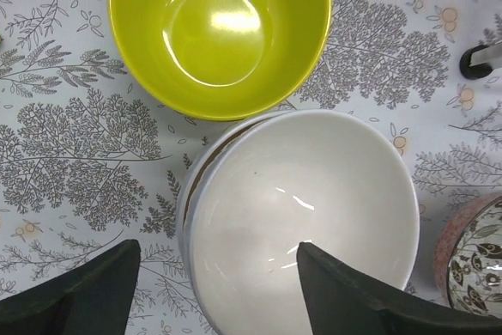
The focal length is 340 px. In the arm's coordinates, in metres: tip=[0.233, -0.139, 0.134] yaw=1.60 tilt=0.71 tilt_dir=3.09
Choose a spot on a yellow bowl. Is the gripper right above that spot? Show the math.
Yellow bowl: at (216, 59)
Going straight down, the gripper lands at: (214, 229)
Error right in the image: about 0.003 m
Error up in the image: about 0.101 m
Image right, in the arm's axes = (cos(yaw), sin(yaw)) = (cos(1.60), sin(1.60)) = (-0.029, 1.000)
Image up, in the arm's axes = (-sin(yaw), cos(yaw)) = (-1.000, -0.029)
Move = error right * image right + error up * image up = 0.003 * (-0.029, 1.000) + 0.101 * (-1.000, -0.029) = (-0.101, 0.000) m
Goal = tip + move = (0.233, -0.139) + (-0.101, 0.000) = (0.132, -0.139) m
Length of the move = sqrt((-0.101)^2 + 0.000^2) = 0.101 m
Lined up (within 0.02 m)? 0.101 >= 0.02, so no
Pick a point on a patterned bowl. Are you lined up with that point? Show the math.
Patterned bowl: at (468, 251)
Going straight down, the gripper lands at: (214, 229)
Error right in the image: about 0.211 m
Error up in the image: about -0.036 m
Image right, in the arm's axes = (cos(yaw), sin(yaw)) = (cos(1.60), sin(1.60)) = (-0.029, 1.000)
Image up, in the arm's axes = (-sin(yaw), cos(yaw)) = (-1.000, -0.029)
Move = error right * image right + error up * image up = 0.211 * (-0.029, 1.000) + (-0.036) * (-1.000, -0.029) = (0.030, 0.212) m
Goal = tip + move = (0.233, -0.139) + (0.030, 0.212) = (0.263, 0.073) m
Length of the move = sqrt(0.030^2 + 0.212^2) = 0.214 m
Lined up (within 0.02 m)? 0.214 >= 0.02, so no
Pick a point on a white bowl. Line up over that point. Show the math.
White bowl: at (314, 176)
Going straight down, the gripper lands at: (214, 229)
Error right in the image: about 0.058 m
Error up in the image: about 0.029 m
Image right, in the arm's axes = (cos(yaw), sin(yaw)) = (cos(1.60), sin(1.60)) = (-0.029, 1.000)
Image up, in the arm's axes = (-sin(yaw), cos(yaw)) = (-1.000, -0.029)
Move = error right * image right + error up * image up = 0.058 * (-0.029, 1.000) + 0.029 * (-1.000, -0.029) = (-0.031, 0.057) m
Goal = tip + move = (0.233, -0.139) + (-0.031, 0.057) = (0.202, -0.082) m
Length of the move = sqrt((-0.031)^2 + 0.057^2) = 0.065 m
Lined up before moving (within 0.02 m)? 0.065 >= 0.02, so no
